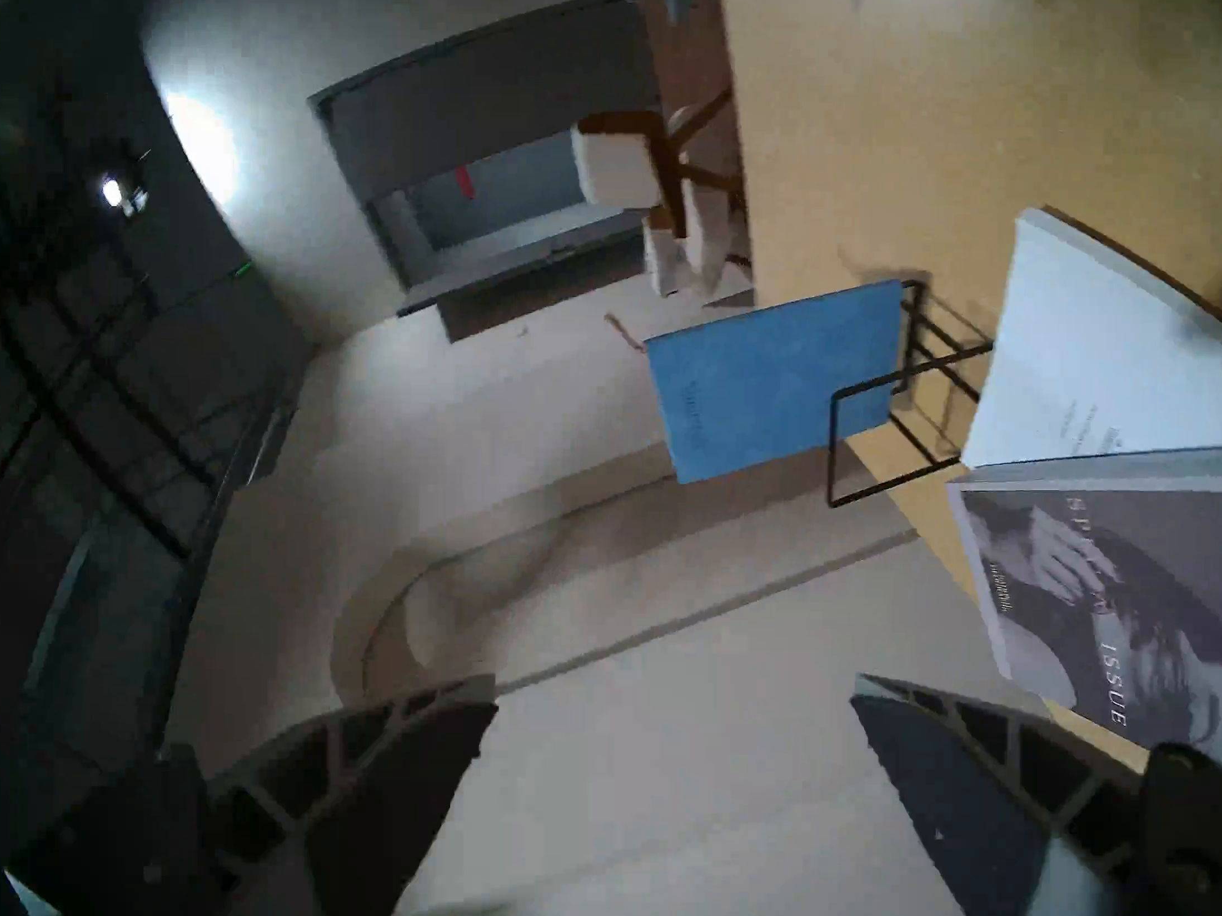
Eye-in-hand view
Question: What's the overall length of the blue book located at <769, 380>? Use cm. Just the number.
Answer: 22.0

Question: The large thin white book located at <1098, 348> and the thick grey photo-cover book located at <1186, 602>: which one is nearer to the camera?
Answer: thick grey photo-cover book

